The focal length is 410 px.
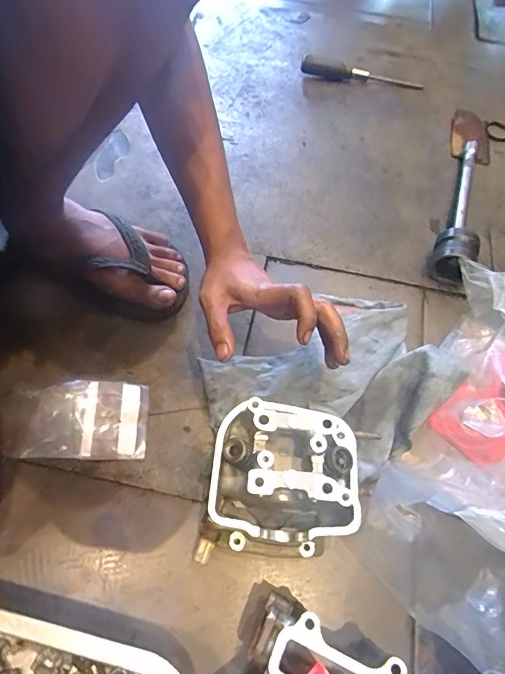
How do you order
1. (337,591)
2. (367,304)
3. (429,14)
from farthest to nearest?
(429,14) → (367,304) → (337,591)

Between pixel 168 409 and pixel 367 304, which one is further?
pixel 367 304

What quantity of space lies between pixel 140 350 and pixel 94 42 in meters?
0.305

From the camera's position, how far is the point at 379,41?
77.5 cm

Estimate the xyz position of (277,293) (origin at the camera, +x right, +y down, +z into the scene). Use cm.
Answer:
(2.1, -3.7, 34.6)

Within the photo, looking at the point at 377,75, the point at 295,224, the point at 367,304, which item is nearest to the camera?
the point at 367,304

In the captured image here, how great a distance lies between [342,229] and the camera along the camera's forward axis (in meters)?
0.581

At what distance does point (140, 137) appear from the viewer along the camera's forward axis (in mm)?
620

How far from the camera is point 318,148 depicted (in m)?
0.645

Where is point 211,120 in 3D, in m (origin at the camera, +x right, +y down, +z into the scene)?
(-0.040, -0.213, 0.402)

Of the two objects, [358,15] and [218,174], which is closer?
[218,174]

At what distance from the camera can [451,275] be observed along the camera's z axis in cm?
50.2

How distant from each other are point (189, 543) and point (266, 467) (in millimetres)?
134

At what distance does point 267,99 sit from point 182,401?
1.774ft

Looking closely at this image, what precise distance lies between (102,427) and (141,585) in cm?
14.6

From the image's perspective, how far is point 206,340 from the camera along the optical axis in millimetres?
471

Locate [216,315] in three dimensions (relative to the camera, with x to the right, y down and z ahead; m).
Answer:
(-0.031, -0.018, 0.354)

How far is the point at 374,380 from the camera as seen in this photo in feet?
1.387

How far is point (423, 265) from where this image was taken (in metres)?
0.533

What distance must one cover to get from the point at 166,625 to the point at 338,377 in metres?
0.272

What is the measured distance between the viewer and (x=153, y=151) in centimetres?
61.5

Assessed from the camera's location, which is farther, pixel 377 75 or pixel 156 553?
pixel 377 75

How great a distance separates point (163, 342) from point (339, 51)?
2.237 feet
